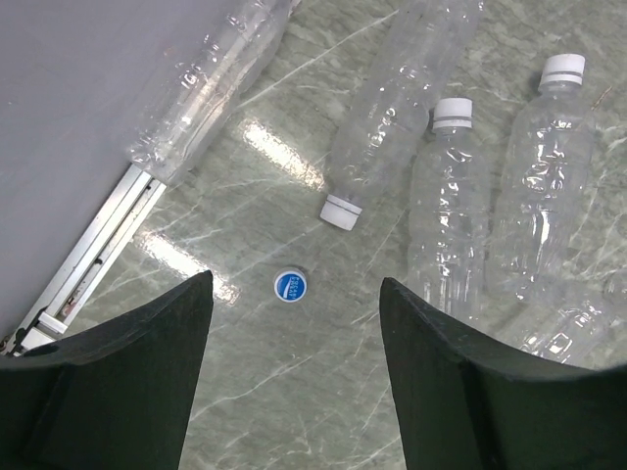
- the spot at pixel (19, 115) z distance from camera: 18.8 centimeters
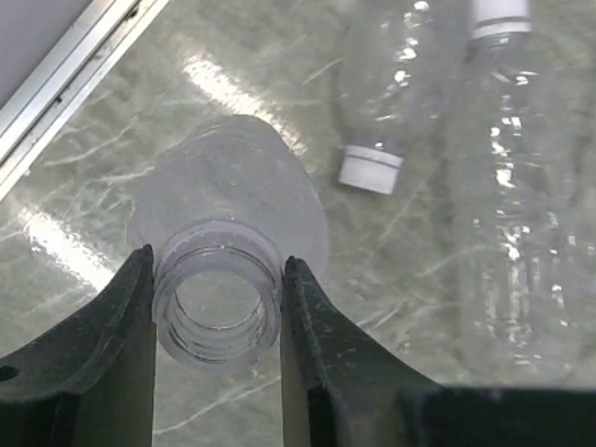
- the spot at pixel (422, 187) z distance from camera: 36.9 centimeters
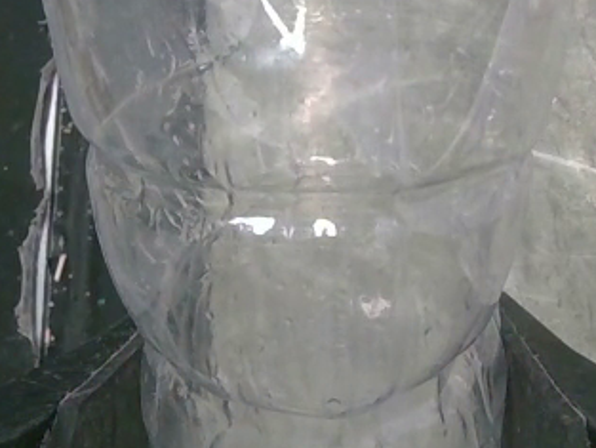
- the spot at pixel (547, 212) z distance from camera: 28.0 centimeters
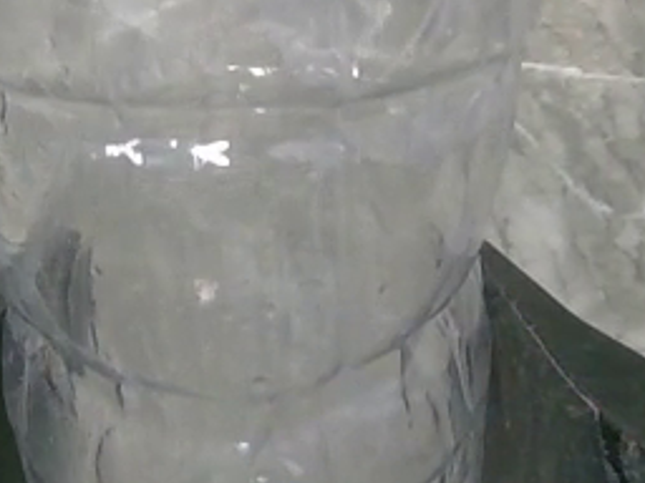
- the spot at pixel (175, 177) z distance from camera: 11.3 centimeters
